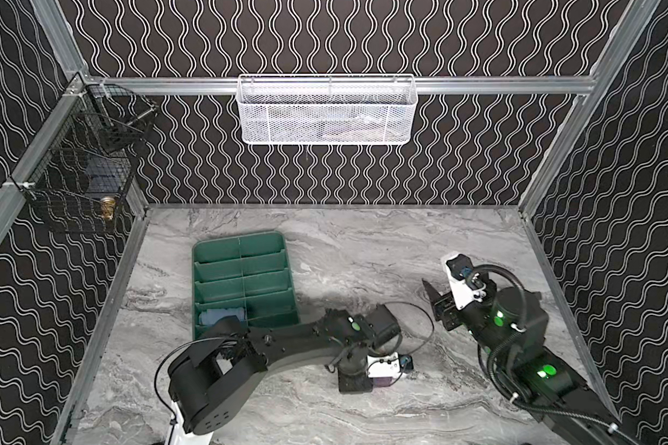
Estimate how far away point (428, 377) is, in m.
0.90
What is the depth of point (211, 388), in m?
0.49
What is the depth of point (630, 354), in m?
0.85
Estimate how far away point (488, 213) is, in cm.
121.2
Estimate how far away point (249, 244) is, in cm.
104.5
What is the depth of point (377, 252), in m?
1.13
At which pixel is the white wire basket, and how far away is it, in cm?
(269, 114), 87.4 cm
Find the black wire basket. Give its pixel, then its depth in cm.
(84, 172), 93.9 cm
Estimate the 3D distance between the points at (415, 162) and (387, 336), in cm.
60.2
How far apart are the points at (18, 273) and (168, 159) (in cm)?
51.6
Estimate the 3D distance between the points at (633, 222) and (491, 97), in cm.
41.8
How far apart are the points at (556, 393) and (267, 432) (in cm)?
54.5
